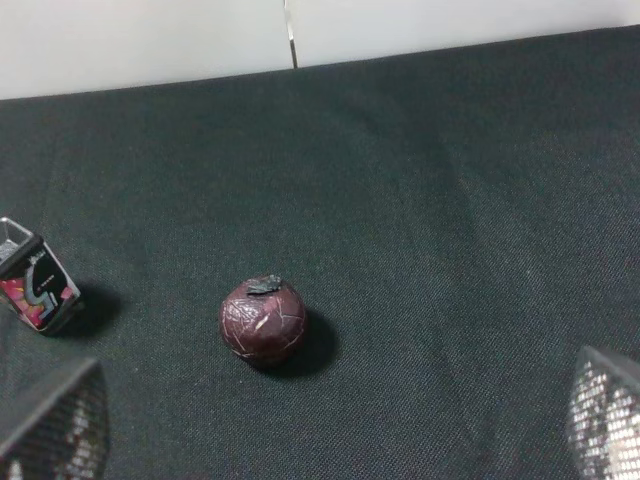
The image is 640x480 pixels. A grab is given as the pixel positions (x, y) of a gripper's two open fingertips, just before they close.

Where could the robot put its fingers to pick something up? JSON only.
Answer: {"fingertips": [[207, 347], [321, 313]]}

